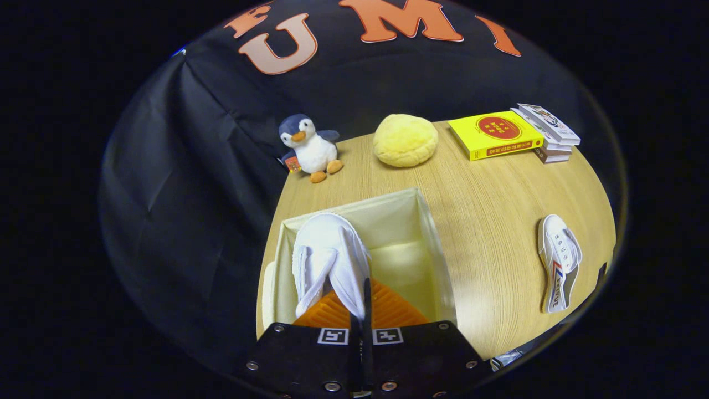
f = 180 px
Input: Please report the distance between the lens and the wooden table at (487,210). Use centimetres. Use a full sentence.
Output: In this image, the depth of the wooden table at (487,210) is roughly 30.7 centimetres.
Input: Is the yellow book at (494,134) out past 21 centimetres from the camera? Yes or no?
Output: Yes
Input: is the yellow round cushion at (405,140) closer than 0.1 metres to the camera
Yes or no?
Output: No
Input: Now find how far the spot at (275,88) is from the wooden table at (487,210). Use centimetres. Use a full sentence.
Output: distance from the wooden table at (487,210) to the spot at (275,88) is roughly 82.4 centimetres
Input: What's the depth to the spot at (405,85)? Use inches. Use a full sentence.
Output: Looking through the camera, the spot at (405,85) is about 18.4 inches away.
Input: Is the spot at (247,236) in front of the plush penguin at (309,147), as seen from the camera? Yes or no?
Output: No
